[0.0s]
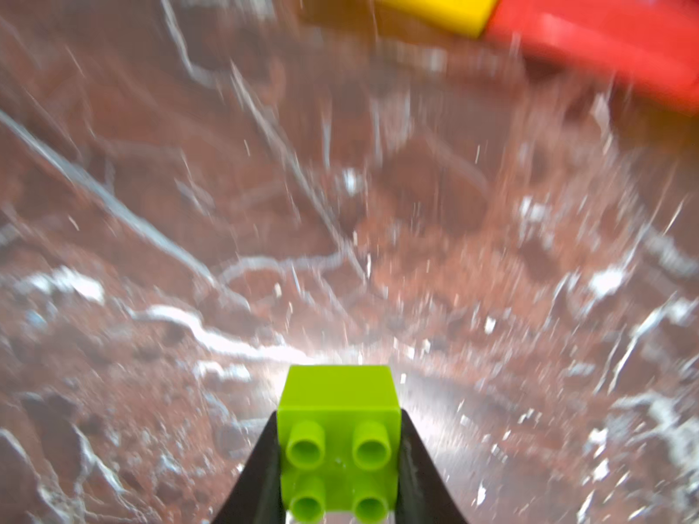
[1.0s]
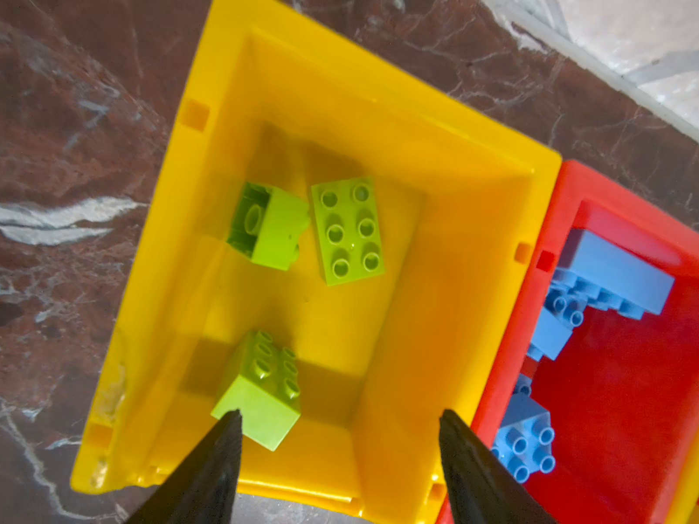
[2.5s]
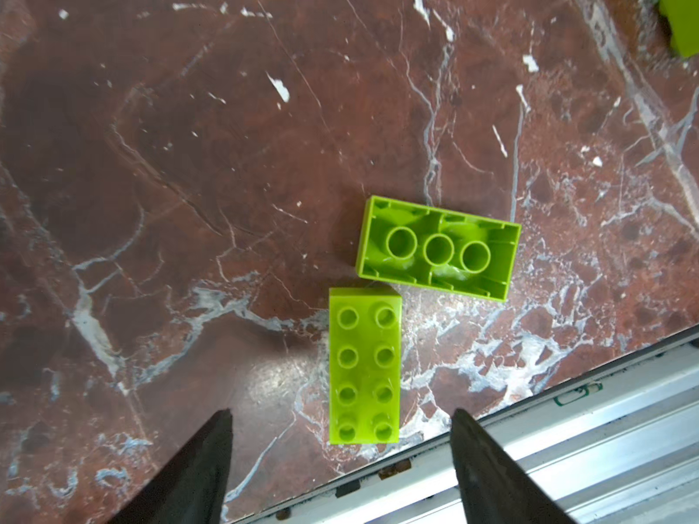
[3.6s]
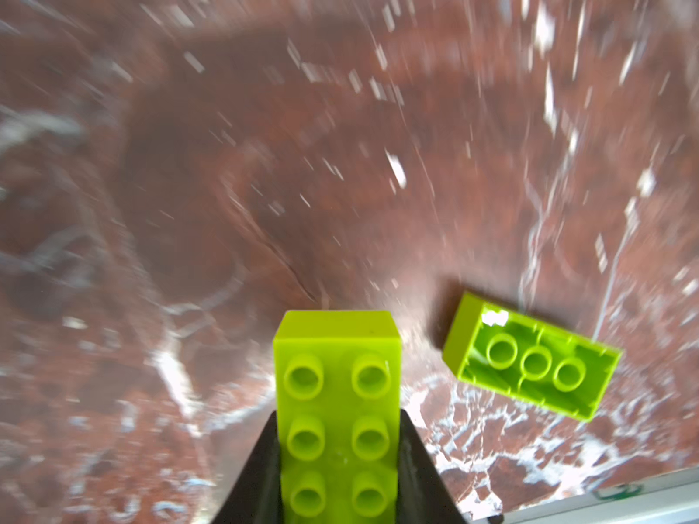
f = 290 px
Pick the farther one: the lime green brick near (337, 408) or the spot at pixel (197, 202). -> the spot at pixel (197, 202)
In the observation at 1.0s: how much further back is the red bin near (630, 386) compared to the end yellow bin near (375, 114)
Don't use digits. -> six centimetres
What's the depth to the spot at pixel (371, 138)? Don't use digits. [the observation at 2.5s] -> fourteen centimetres
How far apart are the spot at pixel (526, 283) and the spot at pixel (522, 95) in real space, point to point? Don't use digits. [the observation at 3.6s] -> eight centimetres
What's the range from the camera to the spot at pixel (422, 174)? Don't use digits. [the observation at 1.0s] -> fourteen centimetres
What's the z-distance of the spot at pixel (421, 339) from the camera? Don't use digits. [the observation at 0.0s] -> nineteen centimetres
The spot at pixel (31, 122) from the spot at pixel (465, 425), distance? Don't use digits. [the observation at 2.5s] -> twenty-one centimetres
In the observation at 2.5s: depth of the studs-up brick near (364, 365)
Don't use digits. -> thirteen centimetres
